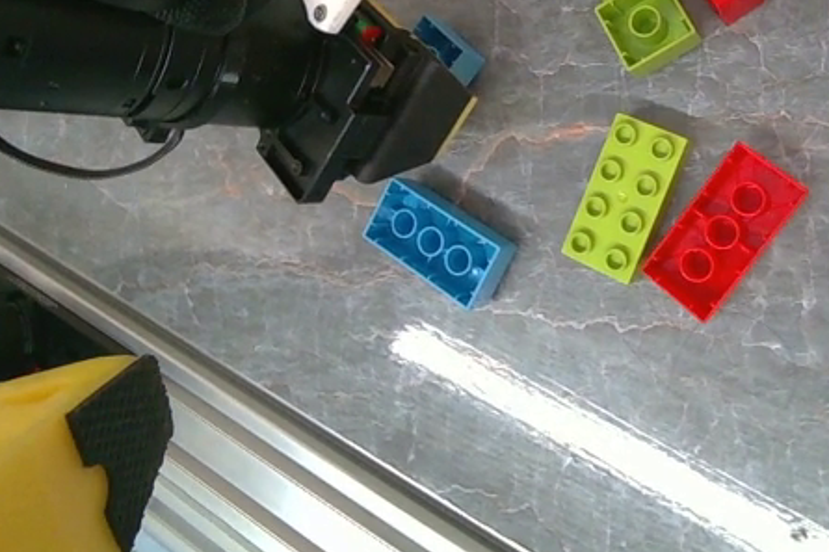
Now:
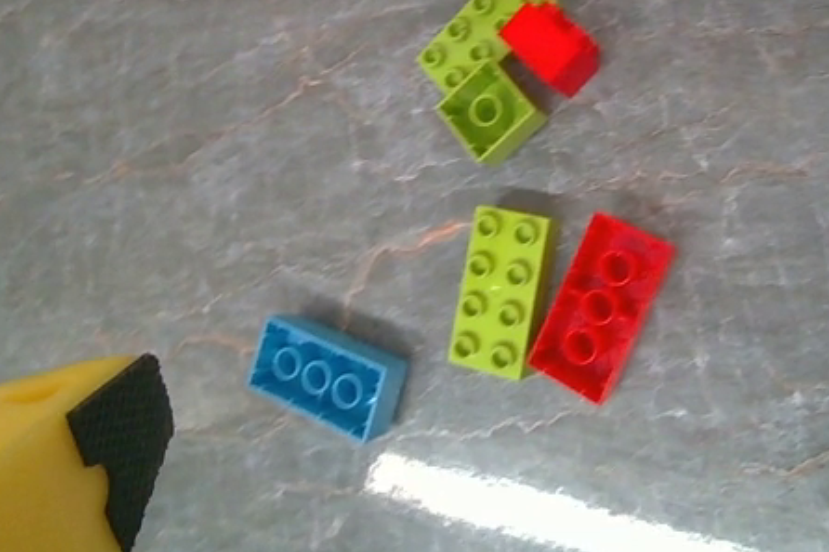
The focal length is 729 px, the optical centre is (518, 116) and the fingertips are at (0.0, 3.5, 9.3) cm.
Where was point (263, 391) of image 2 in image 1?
[376, 244]
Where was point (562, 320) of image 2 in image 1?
[682, 237]
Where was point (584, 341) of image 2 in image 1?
[700, 261]
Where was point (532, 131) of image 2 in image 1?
[684, 51]
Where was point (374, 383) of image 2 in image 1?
[486, 258]
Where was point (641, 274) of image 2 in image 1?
[769, 210]
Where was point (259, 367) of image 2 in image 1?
[376, 221]
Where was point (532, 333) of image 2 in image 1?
[649, 243]
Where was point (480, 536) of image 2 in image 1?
[556, 411]
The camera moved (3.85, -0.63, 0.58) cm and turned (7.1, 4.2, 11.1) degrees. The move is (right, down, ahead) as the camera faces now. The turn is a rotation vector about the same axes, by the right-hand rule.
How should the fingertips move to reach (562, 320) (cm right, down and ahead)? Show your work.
Match in image 1: (682, 237)
Lens distortion: small
Corrected for the turn = (682, 237) rotated by (-7.1, -4.2, -11.1) degrees = (660, 300)
Parallax in x = 660 − 562 = 98 px
Pixels from centre = 660 − 518 = 142 px
Depth = (focal length × move right − pixels from centre × move ahead) ÷ parallax = (729 × 3.85 − 142 × 0.58) ÷ 98 = (2806.65 − 82.36) ÷ 98 = 2724.29 ÷ 98 = 27.8 cm
Right of the camera = (x − centre x) × depth ÷ focal length = (562 − 518) × 27.8 ÷ 729 = 1.7 cm
Down from the camera = (y − centre y) × depth ÷ focal length = (320 − 116) × 27.8 ÷ 729 = 7.8 cm
Offset = (right, down, depth) − fingertips = (1.7, 7.8, 27.8) − (0.0, 3.5, 9.3) = (1.7, 4.3, 18.5) cm
Between the fingers? no
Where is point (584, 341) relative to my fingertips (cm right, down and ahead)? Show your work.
Match in image 1: (700, 261)
Lens distortion: small
Corrected for the turn = (700, 261) rotated by (-7.1, -4.2, -11.1) degrees = (682, 320)
Parallax in x = 682 − 584 = 98 px
Pixels from centre = 682 − 518 = 164 px
Depth = (focal length × move right − pixels from centre × move ahead) ÷ parallax = (729 × 3.85 − 164 × 0.58) ÷ 98 = (2806.65 − 95.12) ÷ 98 = 2711.53 ÷ 98 = 27.7 cm
Right of the camera = (x − centre x) × depth ÷ focal length = (584 − 518) × 27.7 ÷ 729 = 2.5 cm
Down from the camera = (y − centre y) × depth ÷ focal length = (341 − 116) × 27.7 ÷ 729 = 8.5 cm
Offset = (right, down, depth) − fingertips = (2.5, 8.5, 27.7) − (0.0, 3.5, 9.3) = (2.5, 5.0, 18.4) cm
Between the fingers? no
